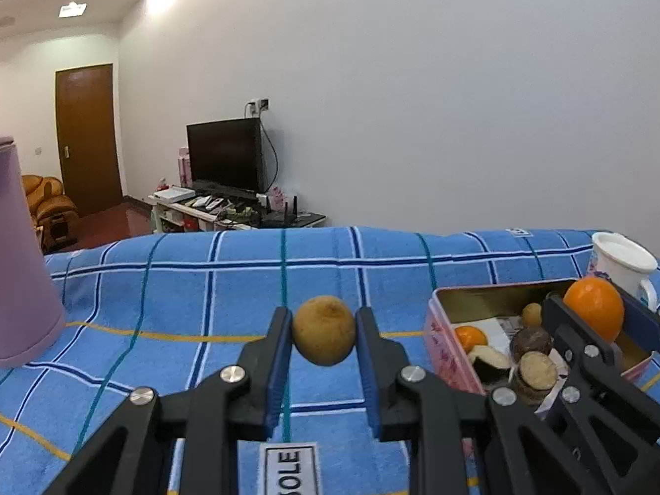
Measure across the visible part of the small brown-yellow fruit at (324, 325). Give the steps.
True size ≈ 2.7 cm
Edges: (324, 295), (324, 366)
Size in the image = 366 − 295 = 71 px
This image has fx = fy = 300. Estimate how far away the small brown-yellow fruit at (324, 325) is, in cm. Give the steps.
Depth = focal length × true size ÷ size in the image = 300 × 2.7 ÷ 71 = 11.4 cm
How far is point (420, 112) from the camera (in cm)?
118.4
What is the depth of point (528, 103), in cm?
89.3
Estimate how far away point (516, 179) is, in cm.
102.8
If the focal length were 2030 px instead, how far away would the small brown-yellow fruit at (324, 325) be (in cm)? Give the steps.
Depth = focal length × true size ÷ size in the image = 2030 × 2.7 ÷ 71 = 77.2 cm
